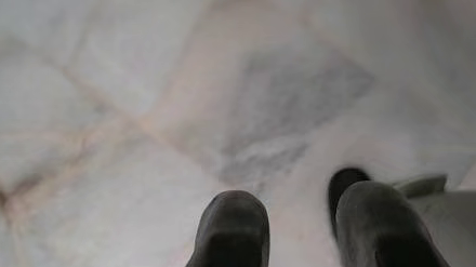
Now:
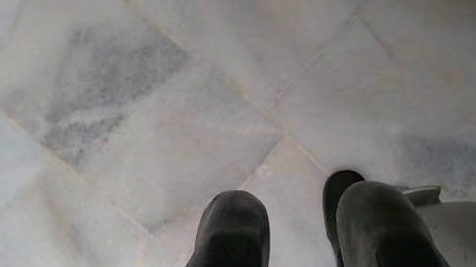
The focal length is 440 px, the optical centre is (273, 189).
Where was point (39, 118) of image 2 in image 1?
[215, 152]
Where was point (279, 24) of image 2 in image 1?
[471, 38]
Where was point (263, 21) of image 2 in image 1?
[453, 35]
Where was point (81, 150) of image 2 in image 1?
[262, 184]
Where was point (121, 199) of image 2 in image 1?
[308, 232]
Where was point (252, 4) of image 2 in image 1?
[440, 19]
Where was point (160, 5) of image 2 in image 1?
[342, 26]
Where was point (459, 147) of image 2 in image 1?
out of view
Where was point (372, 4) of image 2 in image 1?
out of view
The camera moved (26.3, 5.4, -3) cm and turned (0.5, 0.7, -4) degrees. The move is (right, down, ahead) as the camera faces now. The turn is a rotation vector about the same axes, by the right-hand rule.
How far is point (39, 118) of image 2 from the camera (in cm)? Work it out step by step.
Match in image 1: (215, 152)
Lens distortion: small
With the camera's turn undone = (215, 152) rotated by (-0.5, -0.7, 4) degrees = (212, 152)
Shift in x = 212 - 39 = 173 px
Pixels from centre = 212 - 273 = -61 px
Depth = (focal length · move right - pixels from centre · move ahead) / shift = (440 · 26.3 - (-61) · (-3)) / 173 = (11572 - 183) / 173 = 11389 / 173 = 65.8 cm
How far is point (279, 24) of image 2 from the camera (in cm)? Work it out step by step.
Match in image 1: (471, 38)
Lens distortion: small
With the camera's turn undone = (471, 38) rotated by (-0.5, -0.7, 4) degrees = (474, 57)
Shift in x = 474 - 279 = 195 px
Pixels from centre = 474 - 273 = 201 px
Depth = (focal length · move right - pixels from centre · move ahead) / shift = (440 · 26.3 - 201 · (-3)) / 195 = (11572 - (-603)) / 195 = 12175 / 195 = 62.4 cm
